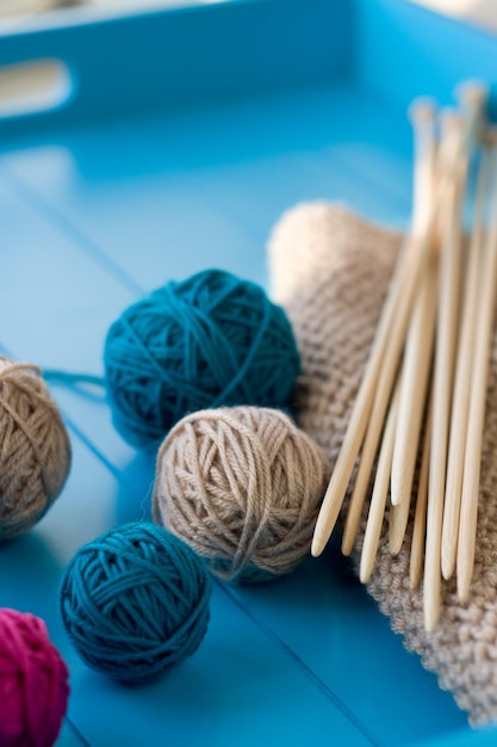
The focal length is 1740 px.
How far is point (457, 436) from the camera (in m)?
0.683
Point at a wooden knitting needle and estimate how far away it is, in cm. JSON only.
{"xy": [442, 359], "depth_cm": 72.8}
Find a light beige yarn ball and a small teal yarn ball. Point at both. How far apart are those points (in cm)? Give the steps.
Light beige yarn ball: at (241, 491), depth: about 63.8 cm
Small teal yarn ball: at (197, 353), depth: about 68.8 cm
Offset in the image plane: about 5.4 cm
Depth offset = 68.8 - 63.8 = 5.0 cm
Distance = sqrt(offset in the image plane^2 + depth offset^2) = sqrt(5.4^2 + 5.0^2) = 7.4 cm
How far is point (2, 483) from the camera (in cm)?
64.7
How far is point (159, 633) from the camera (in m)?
0.612
